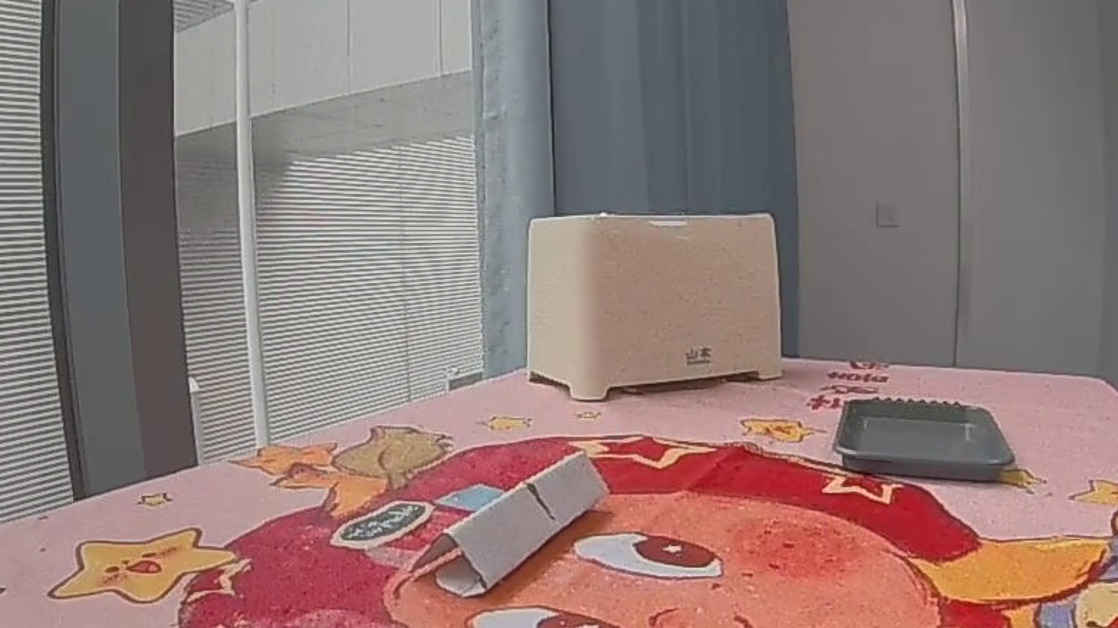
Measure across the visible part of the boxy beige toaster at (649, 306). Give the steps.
Physical size ≈ 24.3 cm
Edges: (529, 307), (777, 306)
Size in the image = √((777 − 529)² + (307 − 306)²) = 248 px
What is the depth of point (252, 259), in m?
0.99
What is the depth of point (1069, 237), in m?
2.15
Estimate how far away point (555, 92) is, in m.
1.13
